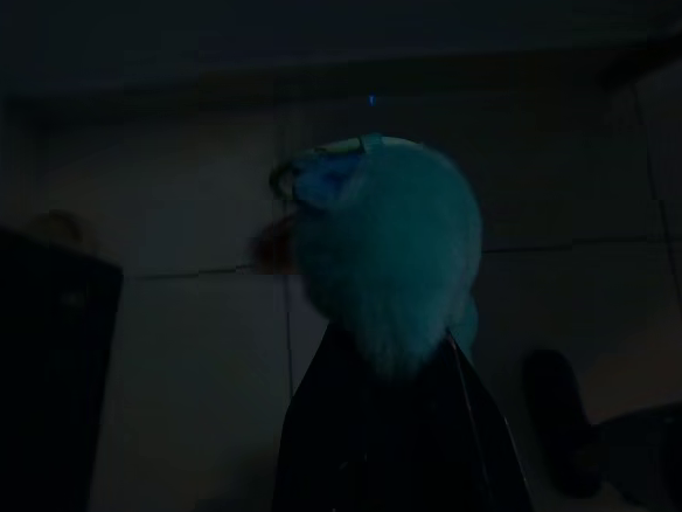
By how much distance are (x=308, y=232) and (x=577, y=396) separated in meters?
0.636

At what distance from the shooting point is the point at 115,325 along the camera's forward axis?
0.684 metres

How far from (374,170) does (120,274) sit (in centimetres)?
71.2

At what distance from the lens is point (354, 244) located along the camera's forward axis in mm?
79

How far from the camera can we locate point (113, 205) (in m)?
0.758

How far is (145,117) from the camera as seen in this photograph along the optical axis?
78.9cm

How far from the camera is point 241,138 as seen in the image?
754mm

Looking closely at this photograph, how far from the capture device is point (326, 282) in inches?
3.17

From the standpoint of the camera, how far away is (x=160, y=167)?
30.19 inches

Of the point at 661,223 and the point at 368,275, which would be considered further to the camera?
the point at 661,223

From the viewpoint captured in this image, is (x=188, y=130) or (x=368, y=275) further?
(x=188, y=130)

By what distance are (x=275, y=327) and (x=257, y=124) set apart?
329 mm

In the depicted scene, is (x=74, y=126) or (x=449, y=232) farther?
(x=74, y=126)

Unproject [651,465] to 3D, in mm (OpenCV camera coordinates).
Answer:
(233, 158, 343)

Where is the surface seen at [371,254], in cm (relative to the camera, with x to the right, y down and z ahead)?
(0.5, 0.0, 7.7)

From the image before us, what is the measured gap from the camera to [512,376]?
24.61 inches

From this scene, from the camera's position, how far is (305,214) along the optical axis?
0.085 metres

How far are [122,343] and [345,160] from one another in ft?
2.235

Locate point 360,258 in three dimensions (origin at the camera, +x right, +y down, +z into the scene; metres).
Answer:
(0.003, 0.000, 0.078)

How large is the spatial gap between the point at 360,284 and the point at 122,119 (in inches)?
33.06

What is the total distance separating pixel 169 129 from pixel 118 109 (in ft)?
0.312
